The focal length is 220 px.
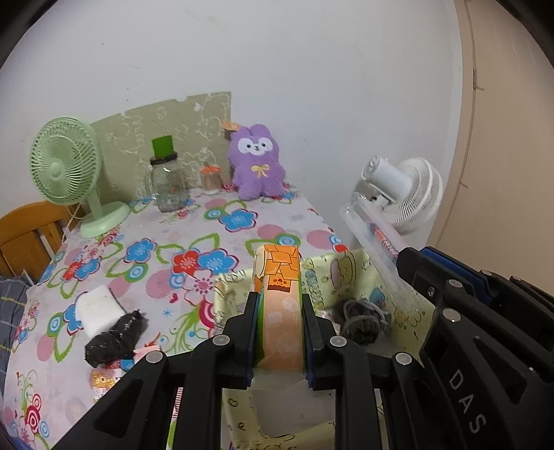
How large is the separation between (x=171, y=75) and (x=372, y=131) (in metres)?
0.694

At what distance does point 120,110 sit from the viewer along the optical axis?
1.484 feet

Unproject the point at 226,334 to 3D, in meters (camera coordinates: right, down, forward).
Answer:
(-0.021, 0.045, 0.081)

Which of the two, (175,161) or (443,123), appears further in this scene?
(443,123)

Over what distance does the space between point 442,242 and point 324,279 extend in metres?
1.148

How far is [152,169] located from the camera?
459 millimetres

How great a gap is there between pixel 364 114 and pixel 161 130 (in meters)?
0.664

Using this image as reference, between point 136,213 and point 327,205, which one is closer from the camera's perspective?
point 136,213

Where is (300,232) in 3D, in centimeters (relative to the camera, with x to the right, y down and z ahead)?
(4.6, 1.5, 43.3)

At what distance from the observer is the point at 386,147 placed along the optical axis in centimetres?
75.7

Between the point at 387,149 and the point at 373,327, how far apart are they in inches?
30.58

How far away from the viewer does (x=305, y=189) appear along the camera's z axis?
2.505 ft

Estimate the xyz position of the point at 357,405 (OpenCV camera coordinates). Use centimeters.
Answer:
(2.3, 5.0, 4.2)

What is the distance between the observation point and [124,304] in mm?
266

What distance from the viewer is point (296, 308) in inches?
3.59

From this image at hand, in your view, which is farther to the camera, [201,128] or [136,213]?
[201,128]

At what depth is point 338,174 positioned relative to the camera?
2.527 feet

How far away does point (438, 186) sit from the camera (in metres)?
0.541

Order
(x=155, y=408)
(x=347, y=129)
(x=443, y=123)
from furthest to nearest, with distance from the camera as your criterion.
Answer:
(x=443, y=123) > (x=347, y=129) > (x=155, y=408)

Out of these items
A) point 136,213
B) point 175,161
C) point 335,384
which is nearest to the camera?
point 335,384

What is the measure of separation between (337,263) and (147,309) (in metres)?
0.271

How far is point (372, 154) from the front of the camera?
75.8 cm

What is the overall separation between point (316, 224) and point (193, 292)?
0.282m
